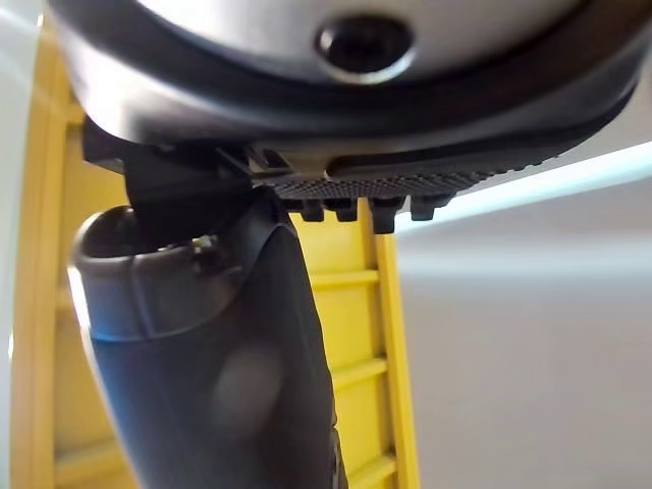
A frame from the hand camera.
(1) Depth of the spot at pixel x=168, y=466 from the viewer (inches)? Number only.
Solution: 2.7
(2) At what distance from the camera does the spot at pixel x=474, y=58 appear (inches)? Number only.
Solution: 2.1
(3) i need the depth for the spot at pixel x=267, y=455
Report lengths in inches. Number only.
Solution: 2.7
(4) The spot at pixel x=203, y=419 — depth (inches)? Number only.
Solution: 2.4
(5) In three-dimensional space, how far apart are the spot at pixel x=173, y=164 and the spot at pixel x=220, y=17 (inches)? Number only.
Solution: 1.2
